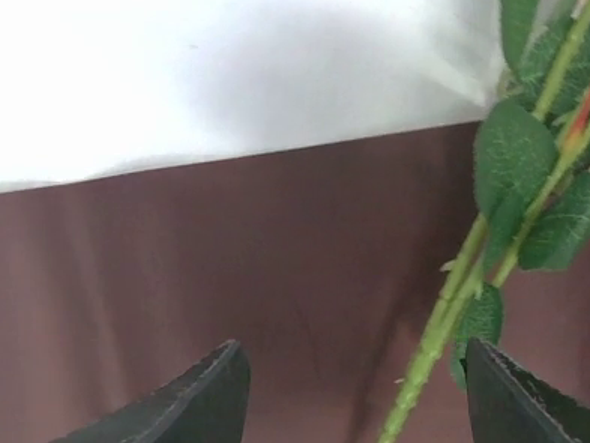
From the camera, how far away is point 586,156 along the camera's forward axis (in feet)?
0.563

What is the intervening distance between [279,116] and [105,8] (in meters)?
0.060

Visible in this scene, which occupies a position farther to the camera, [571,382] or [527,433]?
[571,382]

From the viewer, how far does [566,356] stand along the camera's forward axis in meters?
0.197

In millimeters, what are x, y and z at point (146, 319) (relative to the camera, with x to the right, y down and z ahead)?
(-48, 32, 194)

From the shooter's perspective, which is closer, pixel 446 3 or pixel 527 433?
pixel 527 433

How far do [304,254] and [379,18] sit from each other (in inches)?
3.11

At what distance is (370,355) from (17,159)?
0.417 feet

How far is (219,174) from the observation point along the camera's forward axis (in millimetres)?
192

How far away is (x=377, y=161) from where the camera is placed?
0.192 meters

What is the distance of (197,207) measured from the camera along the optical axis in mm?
193

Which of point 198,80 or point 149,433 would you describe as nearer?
point 149,433

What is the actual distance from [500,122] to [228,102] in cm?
8.4

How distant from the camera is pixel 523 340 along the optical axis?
197 mm

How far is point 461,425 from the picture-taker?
0.197 metres

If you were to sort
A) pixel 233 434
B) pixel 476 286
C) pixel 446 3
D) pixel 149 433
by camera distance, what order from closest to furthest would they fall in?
pixel 149 433, pixel 233 434, pixel 476 286, pixel 446 3

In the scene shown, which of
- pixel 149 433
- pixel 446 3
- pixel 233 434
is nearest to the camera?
pixel 149 433

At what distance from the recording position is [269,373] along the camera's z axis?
19.5cm

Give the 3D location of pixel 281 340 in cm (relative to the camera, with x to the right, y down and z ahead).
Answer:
(-0.4, 4.0, 19.4)

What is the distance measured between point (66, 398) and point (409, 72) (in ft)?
0.505

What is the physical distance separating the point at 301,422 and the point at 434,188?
91 millimetres

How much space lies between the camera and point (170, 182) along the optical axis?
0.192 metres

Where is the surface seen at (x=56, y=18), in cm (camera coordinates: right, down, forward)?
(-7.1, -6.0, 19.1)
